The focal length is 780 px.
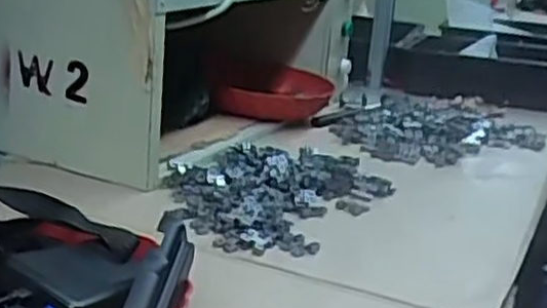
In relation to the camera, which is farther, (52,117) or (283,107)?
(283,107)

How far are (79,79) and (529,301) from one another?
2.410 ft

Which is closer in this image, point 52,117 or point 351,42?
point 52,117

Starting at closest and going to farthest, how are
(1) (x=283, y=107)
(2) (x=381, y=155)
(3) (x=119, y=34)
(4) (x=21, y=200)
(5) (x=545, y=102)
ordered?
(4) (x=21, y=200) < (3) (x=119, y=34) < (2) (x=381, y=155) < (1) (x=283, y=107) < (5) (x=545, y=102)

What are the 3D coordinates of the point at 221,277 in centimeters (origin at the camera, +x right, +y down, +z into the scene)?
(-4.9, 11.7, 73.7)

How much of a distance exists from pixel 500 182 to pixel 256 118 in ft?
1.30

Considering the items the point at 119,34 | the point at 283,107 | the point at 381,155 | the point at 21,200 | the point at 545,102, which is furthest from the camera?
the point at 545,102

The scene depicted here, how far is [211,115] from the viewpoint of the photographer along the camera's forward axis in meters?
1.27

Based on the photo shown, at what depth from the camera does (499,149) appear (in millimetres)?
1302

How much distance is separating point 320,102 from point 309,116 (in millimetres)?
36

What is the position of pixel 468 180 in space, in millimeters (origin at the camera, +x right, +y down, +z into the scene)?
(270, 37, 1127)

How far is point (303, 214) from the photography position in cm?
92.8

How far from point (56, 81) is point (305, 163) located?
0.35 metres

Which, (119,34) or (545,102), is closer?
(119,34)

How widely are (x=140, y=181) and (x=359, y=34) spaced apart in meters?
0.89

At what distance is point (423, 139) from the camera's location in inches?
49.66

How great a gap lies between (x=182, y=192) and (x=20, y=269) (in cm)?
44.8

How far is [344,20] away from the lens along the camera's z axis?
1589 millimetres

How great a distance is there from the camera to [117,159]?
1013 mm

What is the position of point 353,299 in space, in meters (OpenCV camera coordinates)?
(0.073, 0.133, 0.725)

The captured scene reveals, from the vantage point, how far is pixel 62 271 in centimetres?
55.4

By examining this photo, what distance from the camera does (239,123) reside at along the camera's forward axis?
1.28 m

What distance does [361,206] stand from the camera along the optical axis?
97.4 centimetres
